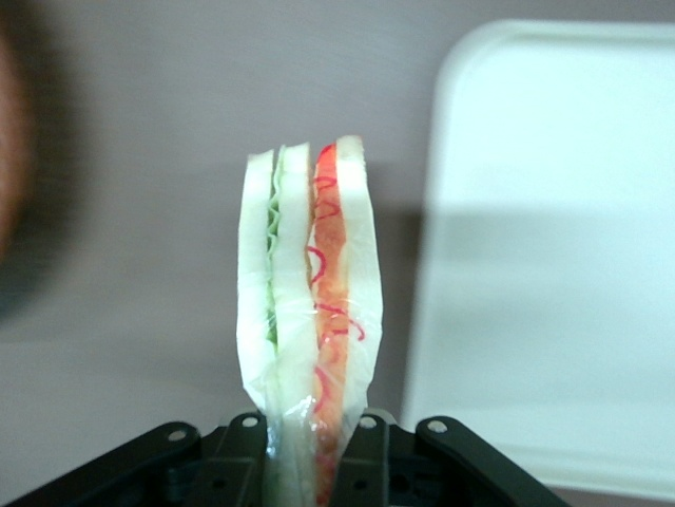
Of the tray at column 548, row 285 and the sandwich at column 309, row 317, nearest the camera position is the sandwich.
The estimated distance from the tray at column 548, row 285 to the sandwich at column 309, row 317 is 0.18 m.
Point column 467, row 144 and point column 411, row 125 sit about 0.03 m from each other.
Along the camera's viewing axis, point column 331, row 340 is 0.12 m out.
